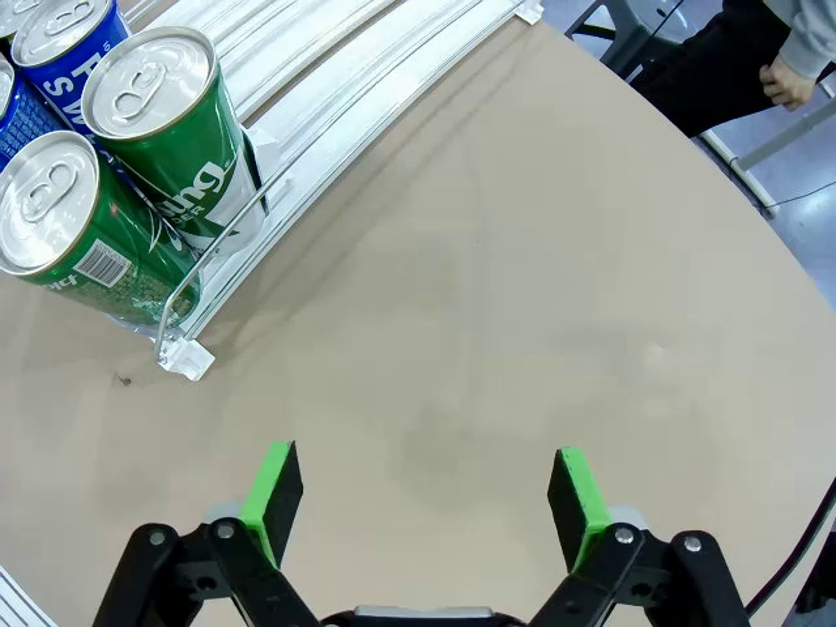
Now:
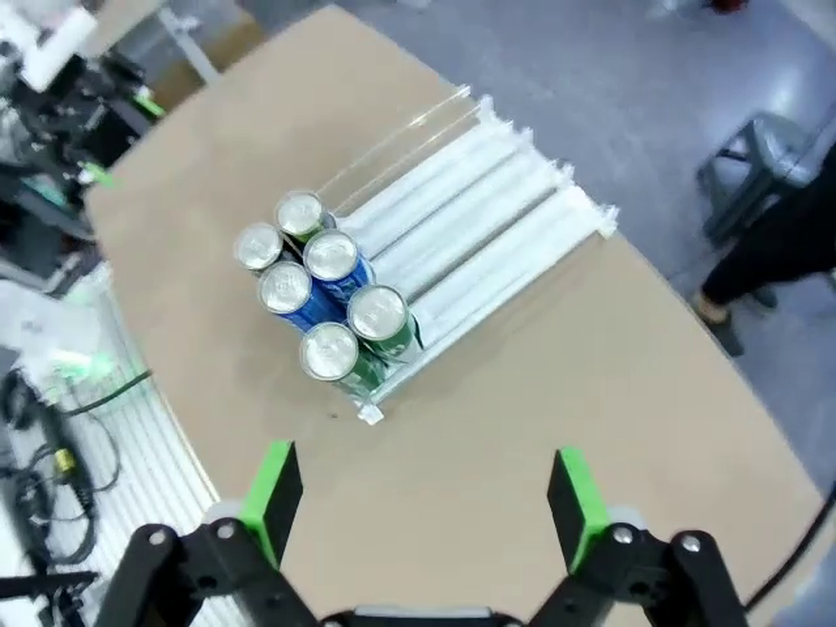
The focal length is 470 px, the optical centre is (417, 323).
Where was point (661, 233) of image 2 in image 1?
hidden
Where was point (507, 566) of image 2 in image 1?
[509, 570]
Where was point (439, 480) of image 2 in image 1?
[348, 454]
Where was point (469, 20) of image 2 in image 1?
out of view
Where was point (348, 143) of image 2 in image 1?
out of view
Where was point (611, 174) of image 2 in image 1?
hidden
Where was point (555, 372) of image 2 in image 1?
[509, 217]
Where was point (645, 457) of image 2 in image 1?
[673, 334]
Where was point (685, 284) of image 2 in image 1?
hidden
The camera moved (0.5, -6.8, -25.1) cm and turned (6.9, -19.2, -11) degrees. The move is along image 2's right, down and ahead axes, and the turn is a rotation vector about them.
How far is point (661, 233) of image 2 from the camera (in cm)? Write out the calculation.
Same point in image 1: hidden, so can't triangulate
Depth ≈ 146.1 cm
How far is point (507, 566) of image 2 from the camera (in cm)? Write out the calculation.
Same point in image 1: (509, 570)
Lens distortion: too large to triangulate
Depth ≈ 46.5 cm
